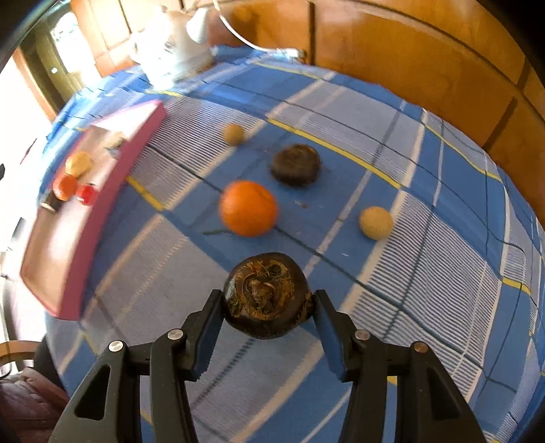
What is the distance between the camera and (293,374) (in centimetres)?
11.9

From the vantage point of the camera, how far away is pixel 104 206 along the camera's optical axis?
0.552ft

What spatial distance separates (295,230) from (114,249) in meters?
0.170

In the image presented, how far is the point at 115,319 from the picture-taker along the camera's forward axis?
0.136 meters

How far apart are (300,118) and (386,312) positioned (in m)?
0.221

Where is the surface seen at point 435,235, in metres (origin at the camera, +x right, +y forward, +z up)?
(0.156, 0.149, 0.002)

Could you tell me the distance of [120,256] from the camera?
0.160 m

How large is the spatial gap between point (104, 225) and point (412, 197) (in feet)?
1.038

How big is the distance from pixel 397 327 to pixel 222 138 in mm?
248

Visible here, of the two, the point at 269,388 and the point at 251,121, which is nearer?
the point at 269,388

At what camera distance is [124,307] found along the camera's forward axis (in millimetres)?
141

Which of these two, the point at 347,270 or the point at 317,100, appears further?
the point at 317,100

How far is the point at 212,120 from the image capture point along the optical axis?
0.749ft

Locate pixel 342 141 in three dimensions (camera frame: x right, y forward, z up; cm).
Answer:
(8.0, 19.9, 10.5)

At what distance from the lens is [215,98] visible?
24.8 cm

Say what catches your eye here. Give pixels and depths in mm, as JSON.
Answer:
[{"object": "blue plaid tablecloth", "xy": [426, 239], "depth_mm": 149}]

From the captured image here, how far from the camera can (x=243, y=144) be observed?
0.673 feet
